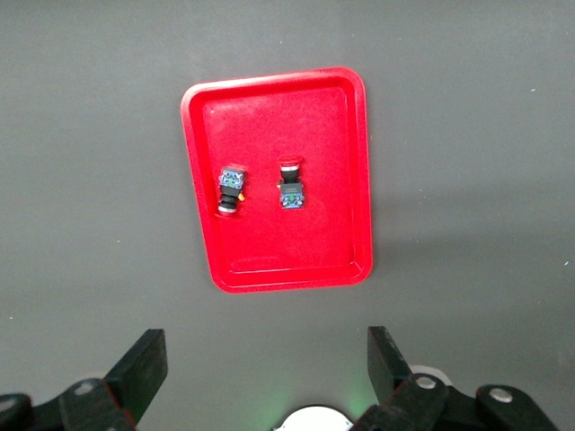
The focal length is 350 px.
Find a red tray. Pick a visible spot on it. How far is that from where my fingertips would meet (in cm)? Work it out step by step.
Where the fingertips would meet: at (268, 350), depth ≈ 16.4 cm
Red tray: at (248, 123), depth ≈ 53.0 cm
Ahead = object depth − fingertip depth = 53.0 − 16.4 = 36.6 cm
Right of the fingertips ≈ -5.3 cm
Down from the fingertips ≈ -20.8 cm
Total distance = √(ahead² + right² + down²) = √(36.6² + (-5.3)² + (-20.8)²) = 42.4 cm
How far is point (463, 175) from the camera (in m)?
0.539
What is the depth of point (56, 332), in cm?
65.8
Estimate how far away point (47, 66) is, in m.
0.518
